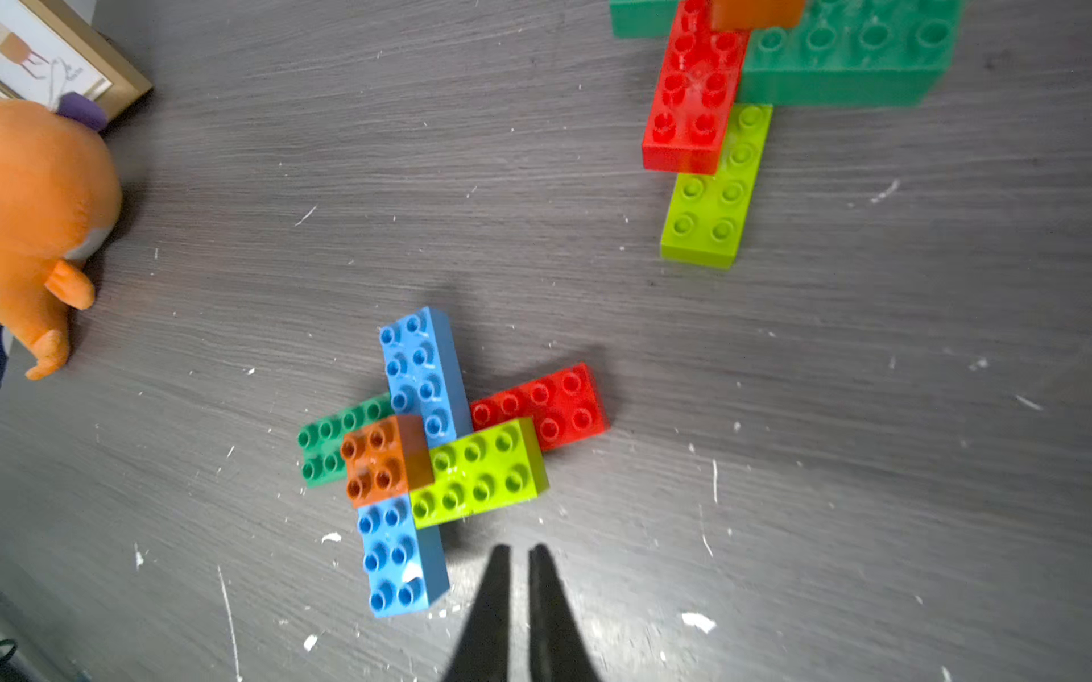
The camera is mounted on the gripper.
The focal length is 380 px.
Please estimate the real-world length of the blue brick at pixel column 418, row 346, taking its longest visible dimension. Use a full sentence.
The overall length of the blue brick at pixel column 418, row 346 works out to 6.3 centimetres.
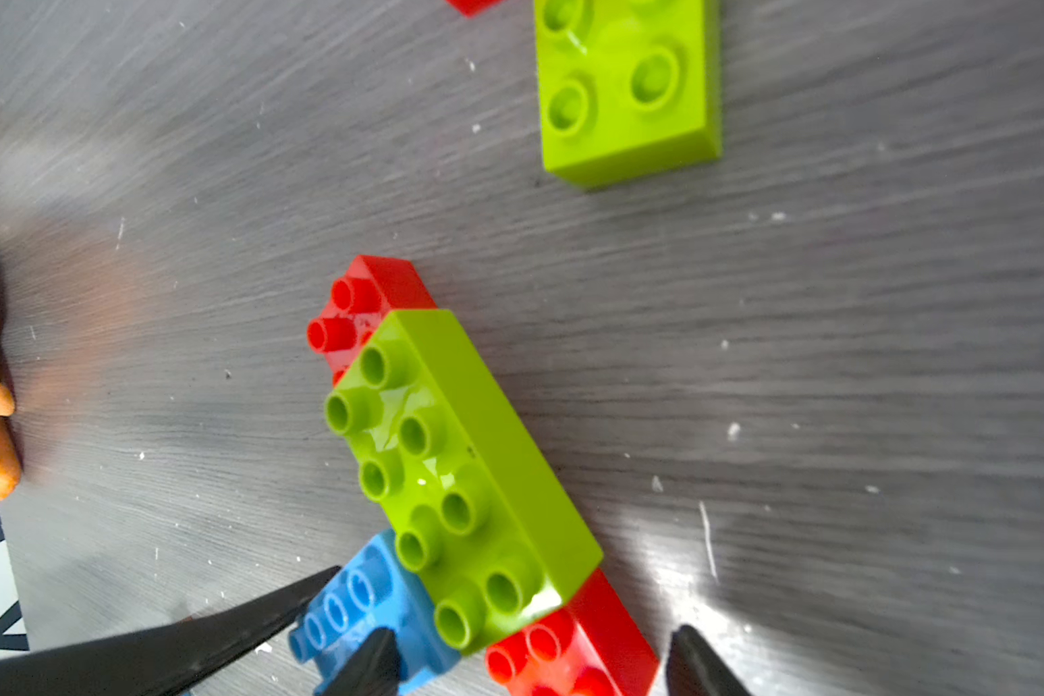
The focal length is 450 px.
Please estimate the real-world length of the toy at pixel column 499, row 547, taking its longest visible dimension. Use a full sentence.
The overall length of the toy at pixel column 499, row 547 works out to 6.6 centimetres.
